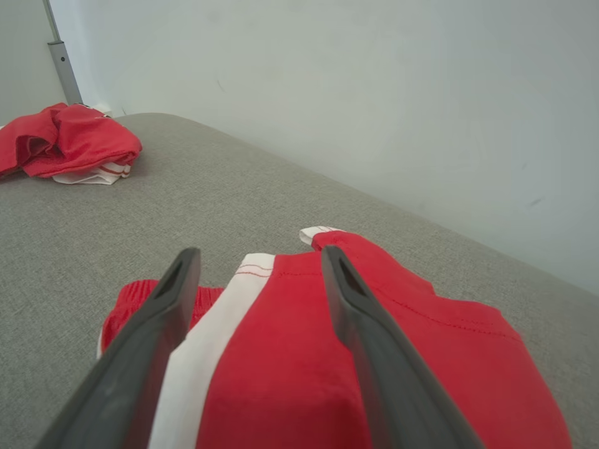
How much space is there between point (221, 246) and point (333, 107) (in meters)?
0.33

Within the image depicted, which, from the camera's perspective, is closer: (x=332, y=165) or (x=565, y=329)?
(x=565, y=329)

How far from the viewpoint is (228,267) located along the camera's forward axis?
22.8 cm

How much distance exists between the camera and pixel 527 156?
37.4cm

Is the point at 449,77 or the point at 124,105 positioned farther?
the point at 124,105

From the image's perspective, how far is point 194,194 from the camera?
0.30 metres

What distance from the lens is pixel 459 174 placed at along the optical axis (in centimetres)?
42.4

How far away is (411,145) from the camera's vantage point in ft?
1.45

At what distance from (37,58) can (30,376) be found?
3.309ft

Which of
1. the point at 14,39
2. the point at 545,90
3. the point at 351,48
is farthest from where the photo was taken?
the point at 14,39

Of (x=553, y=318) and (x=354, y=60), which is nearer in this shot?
(x=553, y=318)

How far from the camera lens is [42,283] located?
200 mm

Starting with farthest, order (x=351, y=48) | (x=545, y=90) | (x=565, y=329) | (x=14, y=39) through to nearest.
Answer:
(x=14, y=39)
(x=351, y=48)
(x=545, y=90)
(x=565, y=329)

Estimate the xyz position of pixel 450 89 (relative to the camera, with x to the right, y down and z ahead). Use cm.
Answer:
(18.2, -16.4, 38.7)

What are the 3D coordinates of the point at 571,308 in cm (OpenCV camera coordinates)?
(21.5, 6.7, 25.7)

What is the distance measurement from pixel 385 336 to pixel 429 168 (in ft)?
1.36

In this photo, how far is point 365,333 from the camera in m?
0.08

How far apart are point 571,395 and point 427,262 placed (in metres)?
0.12

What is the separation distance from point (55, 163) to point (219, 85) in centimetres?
39.2

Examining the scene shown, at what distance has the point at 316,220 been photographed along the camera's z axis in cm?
29.5

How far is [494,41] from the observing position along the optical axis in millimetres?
343

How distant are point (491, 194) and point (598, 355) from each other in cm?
23.5

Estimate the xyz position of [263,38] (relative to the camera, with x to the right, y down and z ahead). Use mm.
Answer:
(-59, -306, 499)
